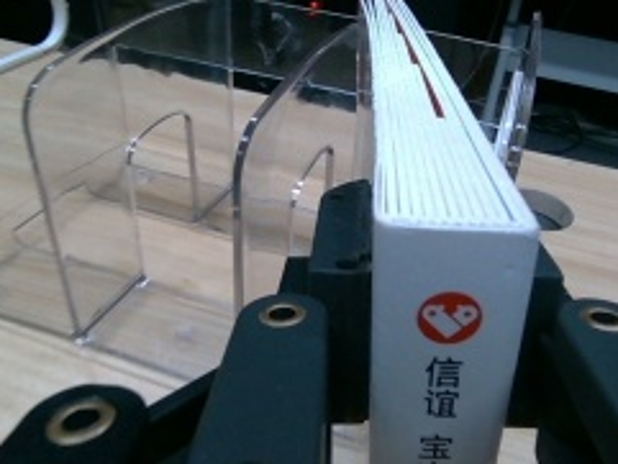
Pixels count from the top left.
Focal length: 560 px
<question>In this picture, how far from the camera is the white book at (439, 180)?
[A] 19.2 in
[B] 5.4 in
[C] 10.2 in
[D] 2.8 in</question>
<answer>[D]</answer>
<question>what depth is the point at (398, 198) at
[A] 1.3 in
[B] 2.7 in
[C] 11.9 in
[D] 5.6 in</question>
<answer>[B]</answer>
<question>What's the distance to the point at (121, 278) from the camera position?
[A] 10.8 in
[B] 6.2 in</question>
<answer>[A]</answer>
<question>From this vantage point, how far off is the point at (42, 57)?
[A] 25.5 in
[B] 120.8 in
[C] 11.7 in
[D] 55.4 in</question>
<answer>[C]</answer>
